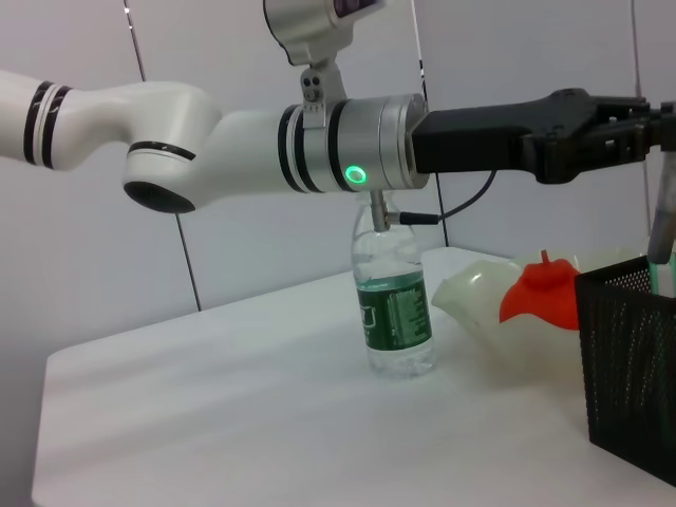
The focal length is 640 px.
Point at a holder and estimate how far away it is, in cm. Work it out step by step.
Location: (635, 360)
Endpoints: (625, 261), (625, 459)
Span in the image = 459 - 261 = 198 px
Physical span ≈ 11.9 cm
Distance = focal length · physical span / span in the image = 640 · 11.9 / 198 = 38.5 cm
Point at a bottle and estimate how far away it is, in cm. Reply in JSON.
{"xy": [393, 307], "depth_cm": 53.2}
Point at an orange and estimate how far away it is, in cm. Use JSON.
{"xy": [538, 294], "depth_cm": 54.5}
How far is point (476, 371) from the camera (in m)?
0.545
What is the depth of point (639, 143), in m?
0.343
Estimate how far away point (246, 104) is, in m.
0.880
